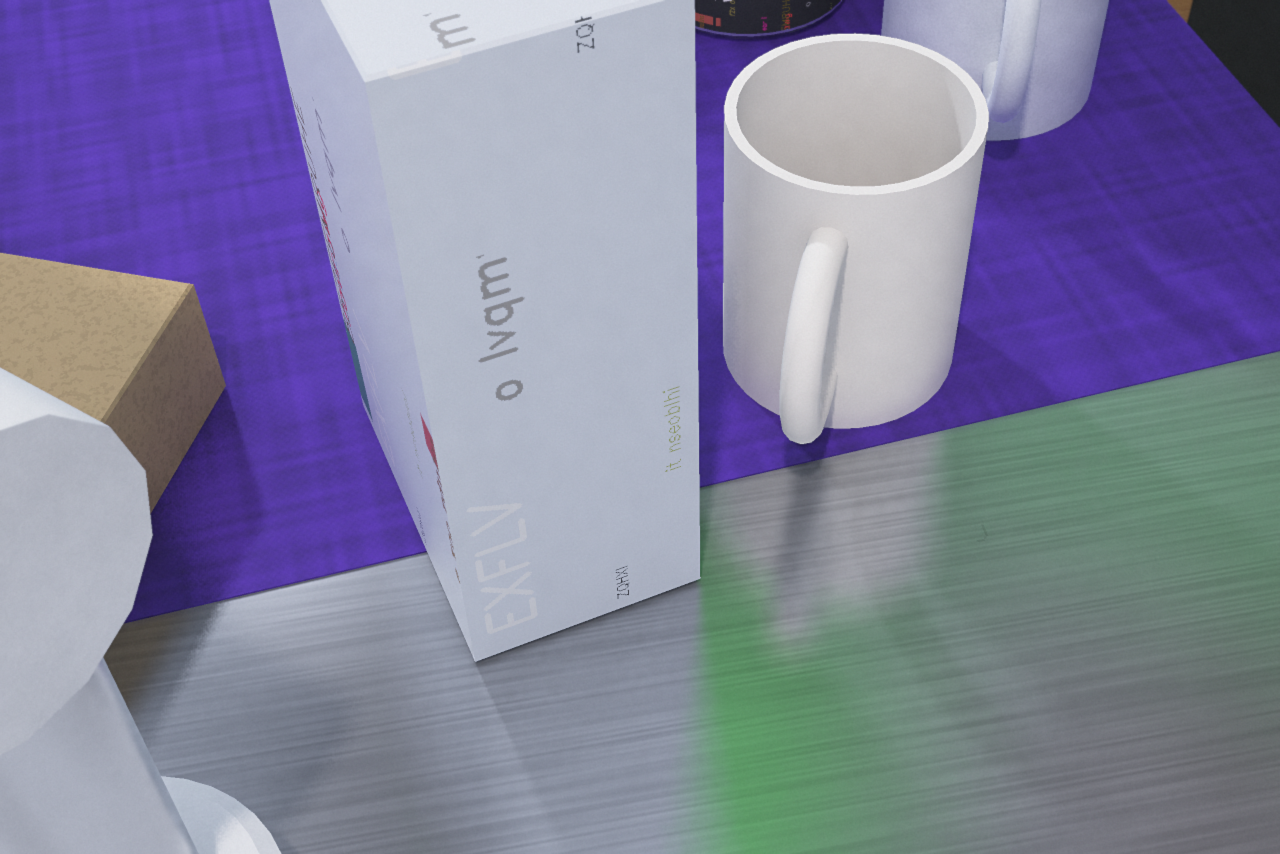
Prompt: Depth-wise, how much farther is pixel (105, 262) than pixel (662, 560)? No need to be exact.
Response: 0.10m

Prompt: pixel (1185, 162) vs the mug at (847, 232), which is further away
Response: Pixel (1185, 162)

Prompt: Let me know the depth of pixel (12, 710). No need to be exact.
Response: 0.23m

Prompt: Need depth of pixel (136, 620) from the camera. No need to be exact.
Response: 0.42m

